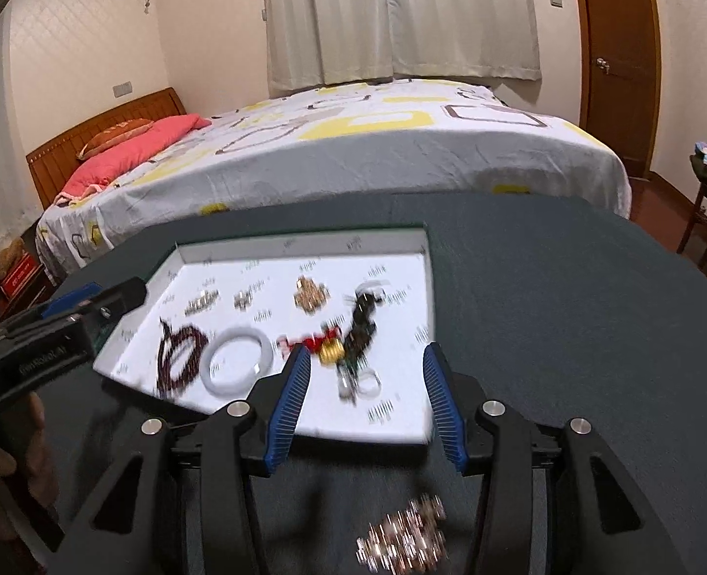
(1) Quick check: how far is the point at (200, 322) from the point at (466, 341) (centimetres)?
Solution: approx 25.4 cm
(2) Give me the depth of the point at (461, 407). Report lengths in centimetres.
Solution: Close to 8.0 cm.
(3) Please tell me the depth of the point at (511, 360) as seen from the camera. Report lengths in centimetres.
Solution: It's 20.0 cm away.
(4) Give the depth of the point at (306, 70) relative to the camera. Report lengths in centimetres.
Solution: About 147.7 cm from the camera.
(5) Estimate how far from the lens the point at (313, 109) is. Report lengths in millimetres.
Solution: The depth is 888 mm.
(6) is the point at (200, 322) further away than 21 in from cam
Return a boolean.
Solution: false
